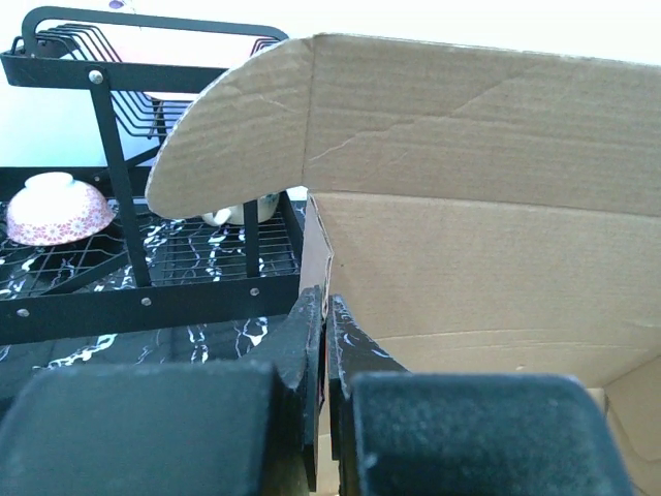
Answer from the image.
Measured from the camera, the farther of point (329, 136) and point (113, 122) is point (113, 122).
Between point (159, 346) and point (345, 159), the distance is 32.4 centimeters.
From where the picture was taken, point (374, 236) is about 17.7 centimeters away.
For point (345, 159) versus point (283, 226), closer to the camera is point (345, 159).
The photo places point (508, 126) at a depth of 14.2 centimeters.
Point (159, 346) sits 39.2 centimeters from the camera.
